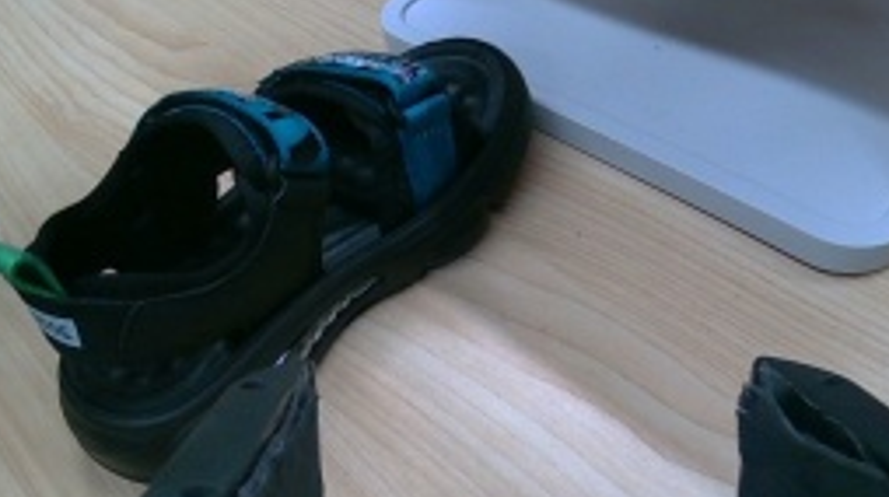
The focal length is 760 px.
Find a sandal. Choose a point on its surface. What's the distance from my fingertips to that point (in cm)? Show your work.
Where the fingertips would meet: pixel (527, 401), depth ≈ 11.2 cm
Sandal: pixel (285, 201), depth ≈ 21.2 cm
Forward = object depth - fingertip depth = 21.2 - 11.2 = 10.0 cm
Right of the fingertips ≈ -6.0 cm
Down from the fingertips ≈ -5.0 cm
Total distance = √(forward² + right² + down²) = √(10.0² + (-6.0)² + (-5.0)²) = 12.7 cm
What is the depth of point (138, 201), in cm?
23.5
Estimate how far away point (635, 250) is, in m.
0.262
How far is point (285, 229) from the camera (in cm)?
21.7
